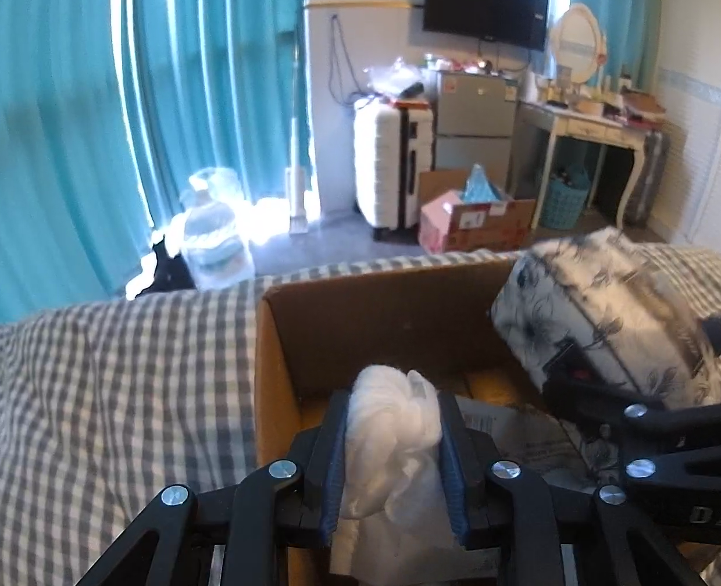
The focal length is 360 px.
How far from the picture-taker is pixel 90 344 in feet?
0.914

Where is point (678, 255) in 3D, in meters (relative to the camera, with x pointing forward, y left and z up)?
(0.376, -0.468, 0.065)

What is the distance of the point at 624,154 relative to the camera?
5.387 feet

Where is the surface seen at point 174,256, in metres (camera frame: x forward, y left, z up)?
(1.515, 0.872, 0.177)

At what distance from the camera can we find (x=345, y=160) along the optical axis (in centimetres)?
183.9

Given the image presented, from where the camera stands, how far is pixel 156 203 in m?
1.722

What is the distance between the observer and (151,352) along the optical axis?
281 millimetres

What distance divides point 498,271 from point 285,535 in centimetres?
16.0

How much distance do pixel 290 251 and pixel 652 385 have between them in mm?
1708

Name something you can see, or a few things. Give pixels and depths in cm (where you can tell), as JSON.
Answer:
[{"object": "grey checked bedspread", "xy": [72, 415]}, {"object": "dressing table", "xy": [595, 124], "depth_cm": 140.9}, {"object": "white suitcase", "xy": [385, 165], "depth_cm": 149.5}, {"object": "water jug", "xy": [215, 246]}, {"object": "open cardboard box", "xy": [275, 362]}, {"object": "pack", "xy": [595, 310], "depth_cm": 10.8}]

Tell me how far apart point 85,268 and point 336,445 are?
1.450m

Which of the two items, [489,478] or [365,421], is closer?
[489,478]

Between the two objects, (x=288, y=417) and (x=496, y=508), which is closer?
(x=496, y=508)

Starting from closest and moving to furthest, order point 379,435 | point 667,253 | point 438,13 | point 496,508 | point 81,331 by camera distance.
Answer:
point 496,508 < point 379,435 < point 81,331 < point 667,253 < point 438,13

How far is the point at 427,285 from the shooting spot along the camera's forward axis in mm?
175

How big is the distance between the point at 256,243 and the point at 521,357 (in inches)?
70.09

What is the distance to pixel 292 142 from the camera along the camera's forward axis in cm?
178.0

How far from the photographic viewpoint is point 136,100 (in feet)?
4.502
